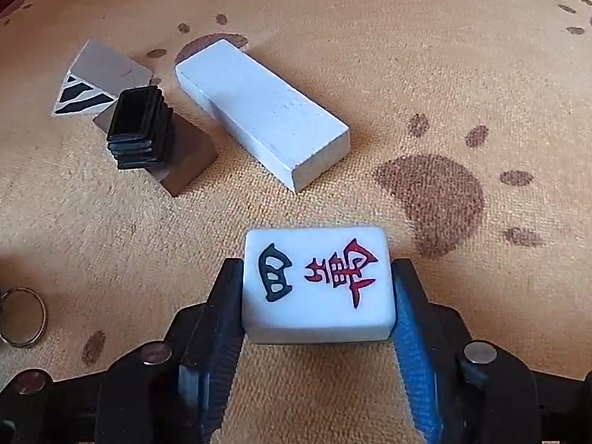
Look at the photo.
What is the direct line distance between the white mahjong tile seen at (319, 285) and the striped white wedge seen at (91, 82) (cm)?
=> My estimate is 15.6 centimetres.
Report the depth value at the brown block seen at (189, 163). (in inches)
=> 6.6 inches.
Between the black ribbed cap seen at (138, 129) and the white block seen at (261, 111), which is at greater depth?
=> It would be the white block.
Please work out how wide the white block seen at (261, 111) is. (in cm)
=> About 3.2 centimetres, judging by the image.
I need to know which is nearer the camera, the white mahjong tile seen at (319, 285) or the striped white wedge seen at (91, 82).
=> the white mahjong tile
